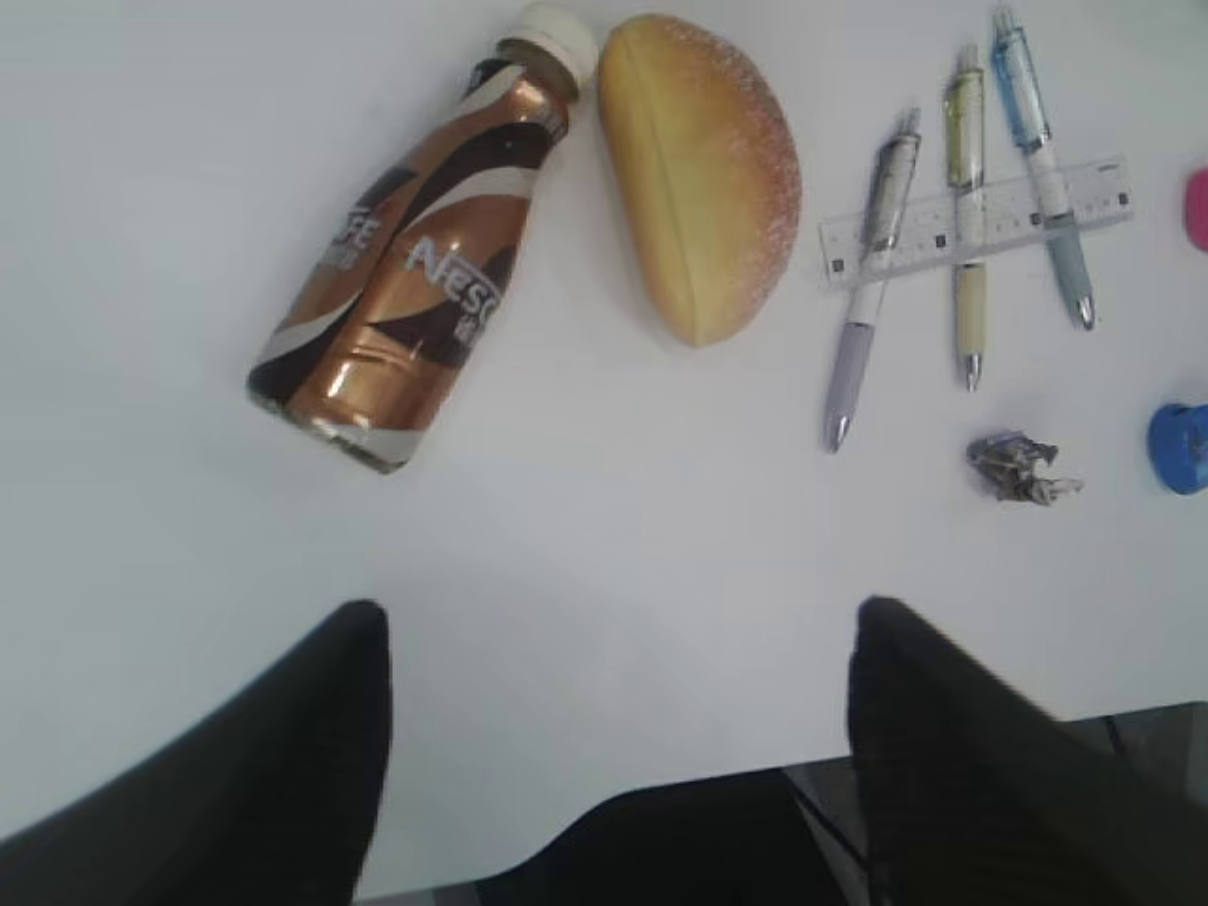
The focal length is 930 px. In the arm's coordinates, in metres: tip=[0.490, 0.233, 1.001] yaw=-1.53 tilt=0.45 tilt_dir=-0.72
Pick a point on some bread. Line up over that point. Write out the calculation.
Bread: pixel (703, 151)
Where the gripper would land: (412, 476)
Error right in the picture: about 0.090 m
Error up in the picture: about 0.113 m
Picture right, in the arm's axes = (cos(yaw), sin(yaw)) = (cos(-1.53), sin(-1.53)) = (0.041, -0.999)
Picture up, in the arm's axes = (-sin(yaw), cos(yaw)) = (0.999, 0.041)
Move = error right * picture right + error up * picture up = 0.090 * (0.041, -0.999) + 0.113 * (0.999, 0.041) = (0.117, -0.085) m
Target = tip + move = (0.490, 0.233) + (0.117, -0.085) = (0.607, 0.148) m
Distance to move = sqrt(0.117^2 + (-0.085)^2) = 0.145 m
Lined up to begin with (within 0.02 m)? 0.145 >= 0.02, so no
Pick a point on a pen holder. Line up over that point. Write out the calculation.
Pen holder: pixel (1180, 425)
Where the gripper would land: (412, 476)
Error right in the picture: about 0.357 m
Error up in the picture: about 0.016 m
Picture right, in the arm's axes = (cos(yaw), sin(yaw)) = (cos(-1.53), sin(-1.53)) = (0.041, -0.999)
Picture up, in the arm's axes = (-sin(yaw), cos(yaw)) = (0.999, 0.041)
Move = error right * picture right + error up * picture up = 0.357 * (0.041, -0.999) + 0.016 * (0.999, 0.041) = (0.031, -0.356) m
Target = tip + move = (0.490, 0.233) + (0.031, -0.356) = (0.521, -0.123) m
Distance to move = sqrt(0.031^2 + (-0.356)^2) = 0.357 m
Lined up to begin with (within 0.02 m)? 0.357 >= 0.02, so no
